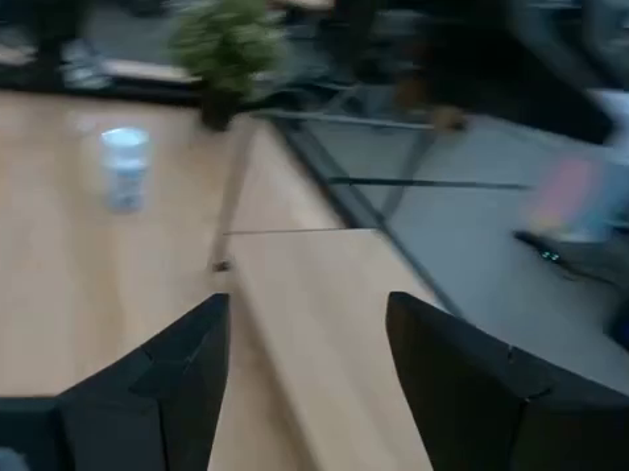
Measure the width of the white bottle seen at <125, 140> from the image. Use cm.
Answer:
About 4.3 cm
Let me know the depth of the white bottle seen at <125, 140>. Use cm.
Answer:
About 45.0 cm
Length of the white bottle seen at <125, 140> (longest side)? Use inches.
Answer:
About 3.7 in
